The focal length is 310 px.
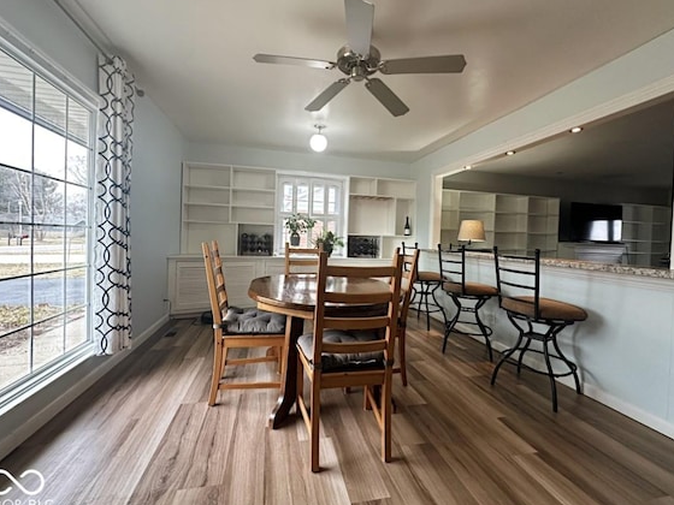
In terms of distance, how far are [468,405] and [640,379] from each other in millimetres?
1097

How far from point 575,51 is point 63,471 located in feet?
12.3

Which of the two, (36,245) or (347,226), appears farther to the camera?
(347,226)

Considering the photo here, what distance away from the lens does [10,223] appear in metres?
1.63

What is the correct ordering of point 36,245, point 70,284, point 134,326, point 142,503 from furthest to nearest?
point 134,326 > point 70,284 > point 36,245 > point 142,503

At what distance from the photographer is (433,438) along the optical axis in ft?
5.82

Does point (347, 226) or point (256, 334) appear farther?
point (347, 226)

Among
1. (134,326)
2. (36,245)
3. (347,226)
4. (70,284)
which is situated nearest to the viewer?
(36,245)

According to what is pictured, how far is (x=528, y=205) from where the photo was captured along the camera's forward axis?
5615 mm

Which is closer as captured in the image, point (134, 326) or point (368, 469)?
point (368, 469)

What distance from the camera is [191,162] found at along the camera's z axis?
14.3 ft

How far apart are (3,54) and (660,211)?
9.60m

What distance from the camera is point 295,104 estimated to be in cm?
305

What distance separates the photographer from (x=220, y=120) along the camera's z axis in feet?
11.8

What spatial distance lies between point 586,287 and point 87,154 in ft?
12.5

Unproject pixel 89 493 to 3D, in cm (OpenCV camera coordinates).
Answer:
(-104, 101, 136)

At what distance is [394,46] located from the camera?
2079 mm

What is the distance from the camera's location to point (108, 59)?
2234 millimetres

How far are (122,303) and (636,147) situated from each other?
588 cm

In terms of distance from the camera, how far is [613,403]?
84.0 inches

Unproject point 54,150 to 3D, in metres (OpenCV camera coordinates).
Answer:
(-1.73, -0.63, 1.94)

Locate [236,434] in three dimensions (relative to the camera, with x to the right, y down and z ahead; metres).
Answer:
(-0.56, 1.01, 1.78)

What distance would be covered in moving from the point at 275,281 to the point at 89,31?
2.05m
